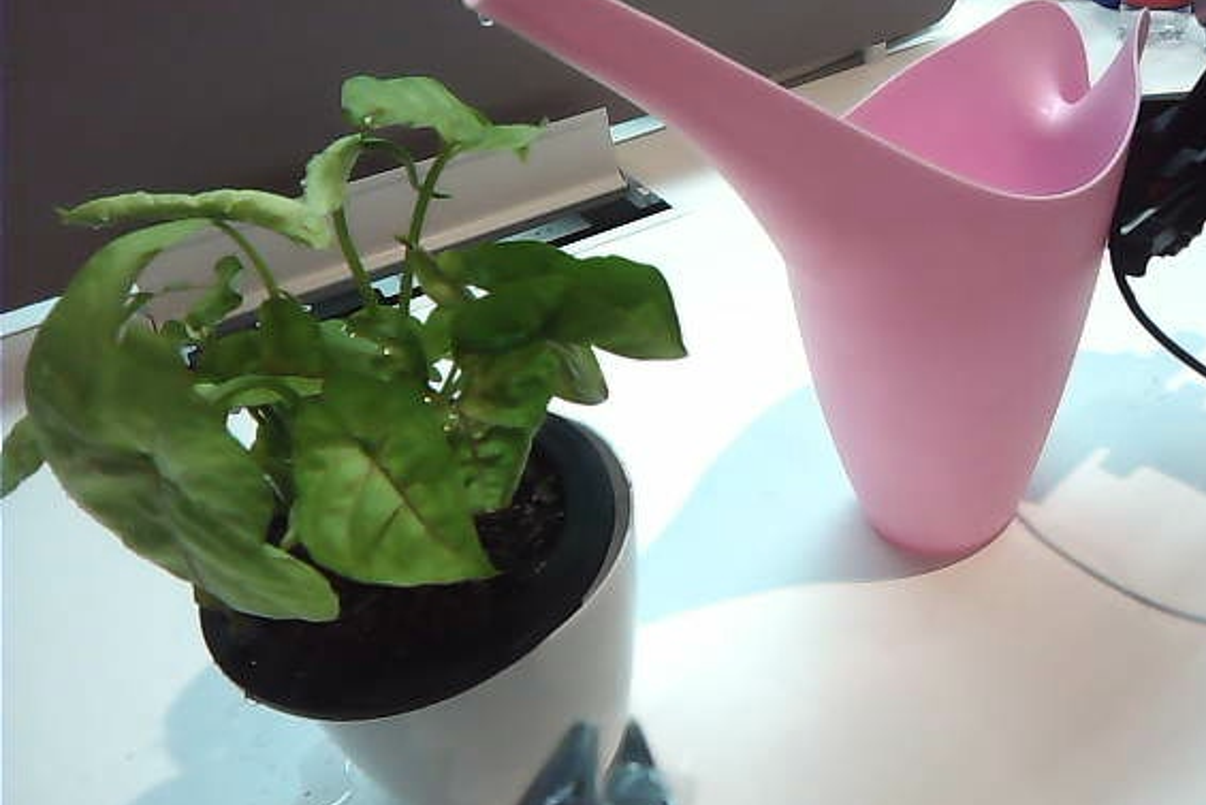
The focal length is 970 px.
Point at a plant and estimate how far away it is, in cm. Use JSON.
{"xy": [395, 419], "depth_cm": 22.8}
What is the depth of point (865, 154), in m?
0.291
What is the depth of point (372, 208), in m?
0.732
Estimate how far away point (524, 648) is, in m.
0.281
